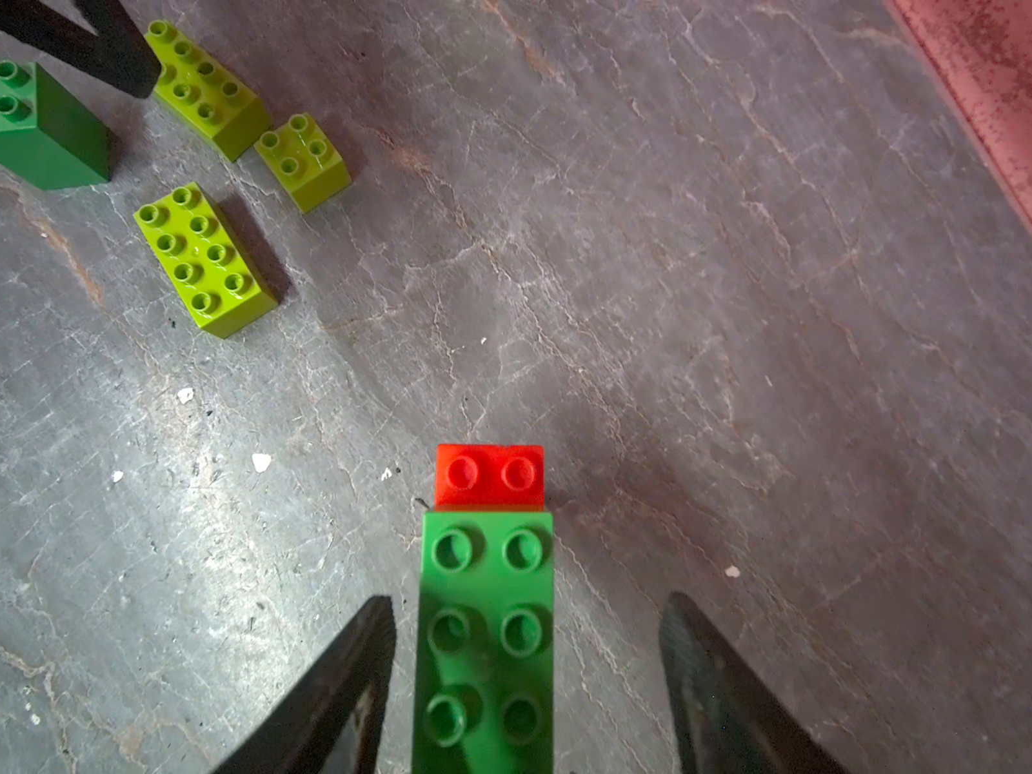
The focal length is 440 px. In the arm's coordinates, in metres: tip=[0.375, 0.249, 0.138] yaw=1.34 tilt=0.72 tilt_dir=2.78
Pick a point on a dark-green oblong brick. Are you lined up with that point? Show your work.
Dark-green oblong brick: pixel (486, 623)
Where the gripper would land, going straight down: (523, 621)
Error right in the picture ≈ -0.008 m
Error up in the picture ≈ 0.000 m
Picture right, in the arm's axes = (cos(yaw), sin(yaw)) = (cos(1.34), sin(1.34)) = (0.229, 0.973)
Picture up, in the arm's axes = (-sin(yaw), cos(yaw)) = (-0.973, 0.229)
Move = error right × picture right + error up × picture up = -0.008 × (0.229, 0.973) + 0.000 × (-0.973, 0.229) = (-0.002, -0.008) m
New position = tip + move = (0.375, 0.249) + (-0.002, -0.008) = (0.373, 0.241) m
Length of the move = √((-0.002)² + (-0.008)²) = 0.008 m
Lined up (within 0.02 m)? 0.008 < 0.02, so yes
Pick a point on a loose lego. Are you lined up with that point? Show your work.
Loose lego: pixel (205, 258)
Where the gripper would land, going straight down: (523, 621)
Error right in the picture ≈ -0.143 m
Error up in the picture ≈ 0.126 m
Picture right, in the arm's axes = (cos(yaw), sin(yaw)) = (cos(1.34), sin(1.34)) = (0.229, 0.973)
Picture up, in the arm's axes = (-sin(yaw), cos(yaw)) = (-0.973, 0.229)
Move = error right × picture right + error up × picture up = -0.143 × (0.229, 0.973) + 0.126 × (-0.973, 0.229) = (-0.155, -0.110) m
New position = tip + move = (0.375, 0.249) + (-0.155, -0.110) = (0.220, 0.139) m
Length of the move = √((-0.155)² + (-0.110)²) = 0.190 m
Lined up (within 0.02 m)? 0.190 ≥ 0.02, so no
